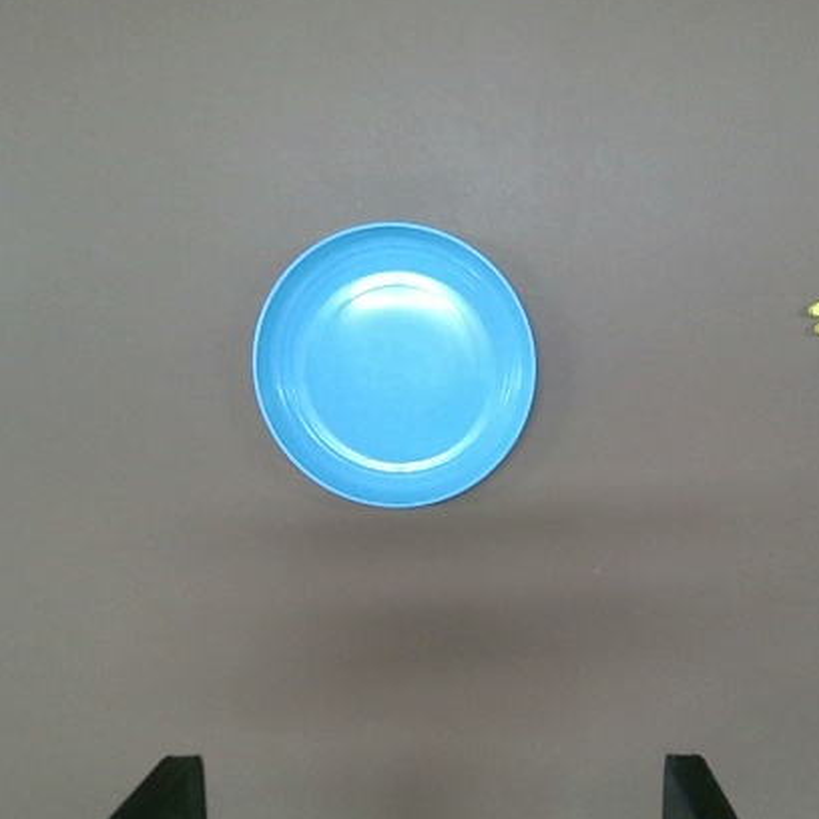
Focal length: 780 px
How far away from the fingertips is the blue plate at (398, 366)? A rough figure will do. About 43 centimeters
